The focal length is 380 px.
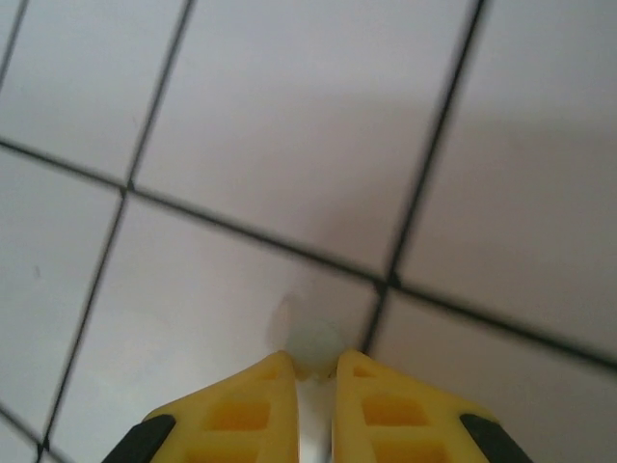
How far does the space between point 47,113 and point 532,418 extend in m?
0.202

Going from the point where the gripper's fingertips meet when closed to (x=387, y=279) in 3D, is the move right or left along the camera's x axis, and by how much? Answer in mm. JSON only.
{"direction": "right", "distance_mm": 19}

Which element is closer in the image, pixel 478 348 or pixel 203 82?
pixel 478 348

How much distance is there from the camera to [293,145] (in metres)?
0.115

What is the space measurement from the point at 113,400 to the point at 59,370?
0.096 ft

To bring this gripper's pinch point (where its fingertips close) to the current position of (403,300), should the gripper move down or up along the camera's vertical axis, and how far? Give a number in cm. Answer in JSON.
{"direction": "up", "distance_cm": 1.8}

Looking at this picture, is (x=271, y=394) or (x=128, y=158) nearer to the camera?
(x=271, y=394)

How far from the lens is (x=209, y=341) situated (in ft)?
0.388

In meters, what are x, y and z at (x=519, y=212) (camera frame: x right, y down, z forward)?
(0.050, -0.005, 0.090)

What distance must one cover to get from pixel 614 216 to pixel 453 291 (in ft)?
0.125

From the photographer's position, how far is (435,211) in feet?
0.320

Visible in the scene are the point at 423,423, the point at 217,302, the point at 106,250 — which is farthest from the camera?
the point at 106,250

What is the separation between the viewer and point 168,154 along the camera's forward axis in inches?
5.25

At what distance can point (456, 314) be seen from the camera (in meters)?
0.093

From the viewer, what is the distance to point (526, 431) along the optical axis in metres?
0.085

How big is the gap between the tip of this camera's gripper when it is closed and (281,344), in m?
0.019

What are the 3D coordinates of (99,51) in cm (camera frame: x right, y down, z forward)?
(-8.5, -7.5, 15.3)

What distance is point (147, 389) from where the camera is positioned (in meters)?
0.125

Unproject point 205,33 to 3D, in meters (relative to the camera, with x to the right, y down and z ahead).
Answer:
(-0.036, -0.071, 0.133)

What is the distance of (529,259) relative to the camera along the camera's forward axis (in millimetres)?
88

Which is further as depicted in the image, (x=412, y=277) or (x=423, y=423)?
(x=412, y=277)

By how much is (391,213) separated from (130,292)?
0.094m

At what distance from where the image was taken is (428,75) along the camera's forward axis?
4.02 inches

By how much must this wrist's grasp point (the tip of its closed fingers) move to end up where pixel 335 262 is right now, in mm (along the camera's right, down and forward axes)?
(5, -27, 13)

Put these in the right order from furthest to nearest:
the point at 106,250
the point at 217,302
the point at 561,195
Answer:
the point at 106,250
the point at 217,302
the point at 561,195

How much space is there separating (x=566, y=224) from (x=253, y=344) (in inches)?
3.43

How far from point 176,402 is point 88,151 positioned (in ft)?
0.396
